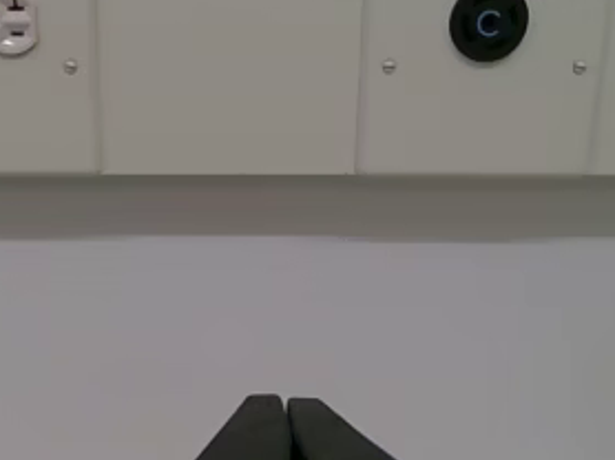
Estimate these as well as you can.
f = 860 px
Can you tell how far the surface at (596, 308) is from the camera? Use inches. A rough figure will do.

Around 19 in.

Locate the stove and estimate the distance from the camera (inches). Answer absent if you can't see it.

absent

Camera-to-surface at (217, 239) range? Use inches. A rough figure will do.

Around 18 in.

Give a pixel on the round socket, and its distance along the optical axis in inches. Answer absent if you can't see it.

(485, 21), 16 in

